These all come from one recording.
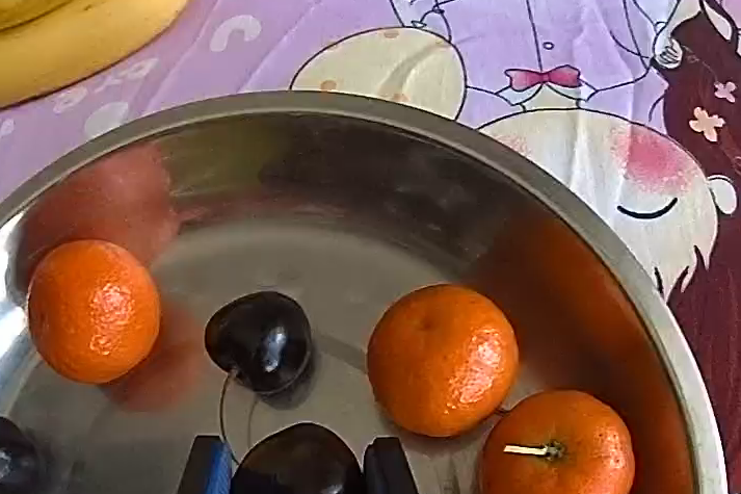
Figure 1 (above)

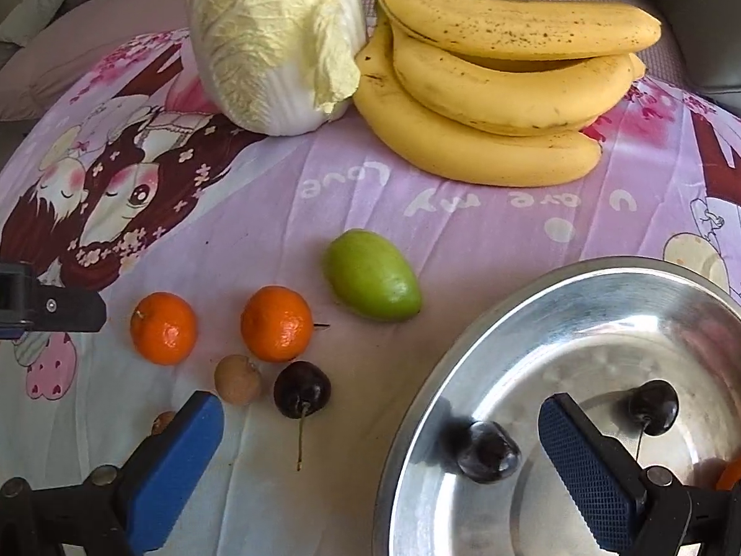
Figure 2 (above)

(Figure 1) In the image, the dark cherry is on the left.
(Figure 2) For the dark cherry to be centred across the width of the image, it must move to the left.
